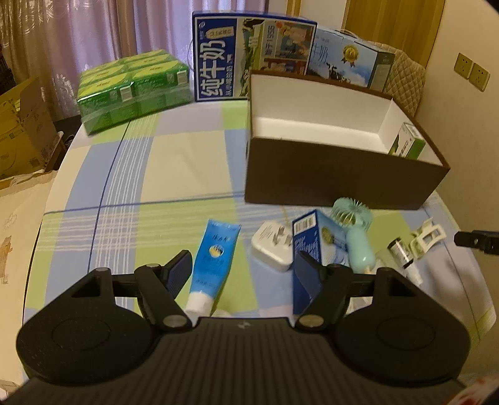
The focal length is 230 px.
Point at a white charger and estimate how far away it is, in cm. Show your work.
Pixel: (273, 239)
Opposite edges: (265, 263), (284, 225)
Size in pixels = √((284 − 265)² + (263 − 225)²) = 42 px
Physical size ≈ 5.2 cm
Distance = focal length × physical size ÷ size in pixels = 230 × 5.2 ÷ 42 = 28.5 cm
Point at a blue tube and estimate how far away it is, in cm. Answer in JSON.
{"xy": [214, 258], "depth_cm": 27.9}
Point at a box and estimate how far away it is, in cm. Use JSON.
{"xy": [233, 44], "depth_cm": 42.8}
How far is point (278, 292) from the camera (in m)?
0.26
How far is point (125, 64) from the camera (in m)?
0.48
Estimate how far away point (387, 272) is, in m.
0.08
